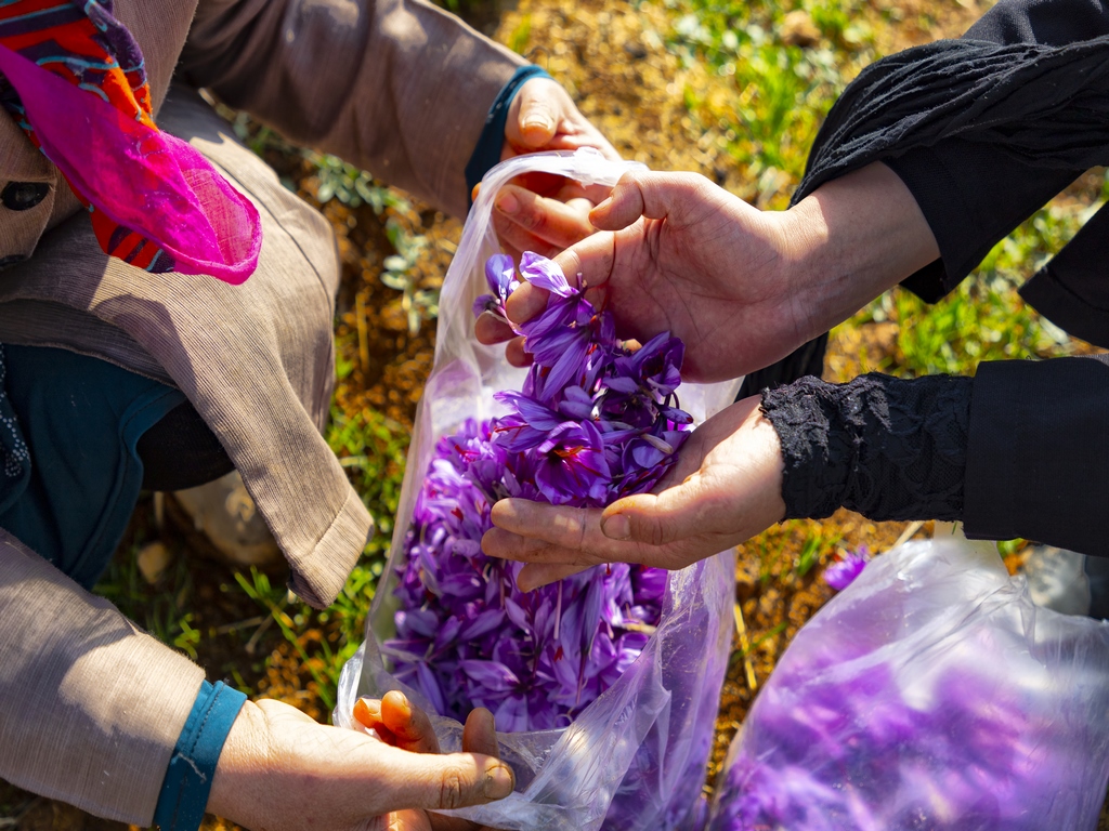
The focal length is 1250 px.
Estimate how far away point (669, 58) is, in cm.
119.3
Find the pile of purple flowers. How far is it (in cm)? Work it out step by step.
Position in the image: (543, 459)
Endpoints: (499, 728), (596, 310)
Apparent size = √((596 - 499)² + (728 - 310)²) = 429 px
Actual size ≈ 26.7 cm
Distance from the camera = focal length · actual size / apparent size = 1250 · 26.7 / 429 = 77.8 cm
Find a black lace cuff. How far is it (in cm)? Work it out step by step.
Position in the image: (873, 447)
Endpoints: (782, 443), (966, 449)
Apparent size = √((966 - 782)² + (449 - 443)²) = 184 px
Actual size ≈ 10.0 cm
Distance from the camera = focal length · actual size / apparent size = 1250 · 10.0 / 184 = 67.9 cm
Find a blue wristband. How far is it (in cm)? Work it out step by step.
Position in the image: (496, 128)
Endpoints: (467, 197), (527, 64)
Apparent size = √((527 - 467)² + (197 - 64)²) = 146 px
Actual size ≈ 10.0 cm
Distance from the camera = focal length · actual size / apparent size = 1250 · 10.0 / 146 = 85.6 cm
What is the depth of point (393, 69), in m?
0.848
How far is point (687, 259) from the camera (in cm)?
76.5
